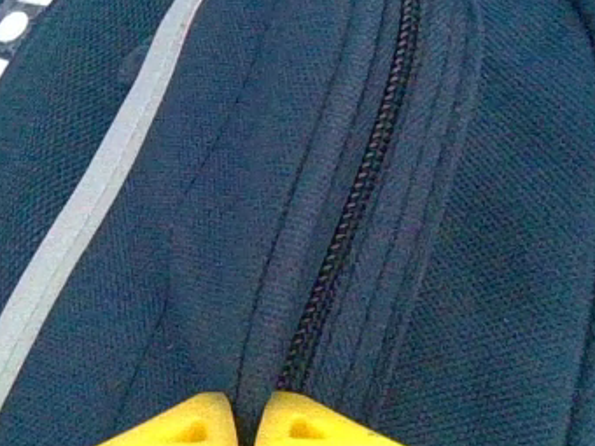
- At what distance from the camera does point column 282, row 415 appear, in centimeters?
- In this image, the depth of point column 282, row 415 is roughly 8.6 centimeters.
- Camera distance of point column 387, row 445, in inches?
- Point column 387, row 445 lies at roughly 3.1 inches from the camera.
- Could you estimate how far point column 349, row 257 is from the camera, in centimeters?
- From where the picture was taken, point column 349, row 257 is about 9.8 centimeters away.
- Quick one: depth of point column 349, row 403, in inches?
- In camera coordinates, point column 349, row 403 has a depth of 3.7 inches.
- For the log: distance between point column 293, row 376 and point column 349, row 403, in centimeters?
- Going straight from point column 293, row 376 to point column 349, row 403 covers 0.8 centimeters.
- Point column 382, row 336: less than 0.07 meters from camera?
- no
